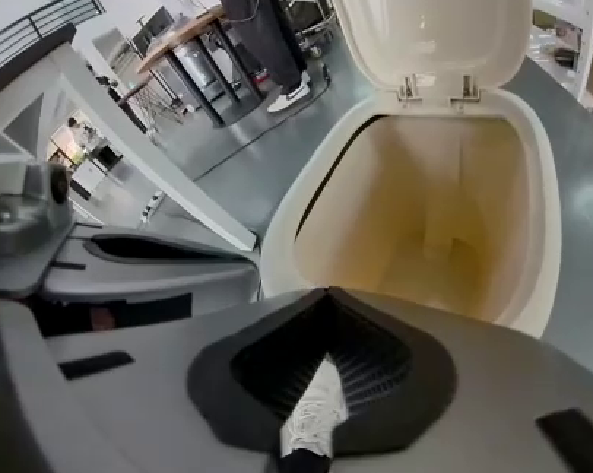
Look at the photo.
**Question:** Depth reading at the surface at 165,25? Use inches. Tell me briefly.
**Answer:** Maybe 98.3 inches.

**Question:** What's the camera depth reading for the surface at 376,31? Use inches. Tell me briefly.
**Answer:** It's about 6.8 inches away.

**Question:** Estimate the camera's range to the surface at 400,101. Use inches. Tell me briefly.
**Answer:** The surface at 400,101 sits about 8.5 inches away.

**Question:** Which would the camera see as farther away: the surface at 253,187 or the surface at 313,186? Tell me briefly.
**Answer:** The surface at 253,187 is further away.

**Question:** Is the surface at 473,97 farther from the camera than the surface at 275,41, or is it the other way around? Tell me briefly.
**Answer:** The surface at 275,41 is further away.

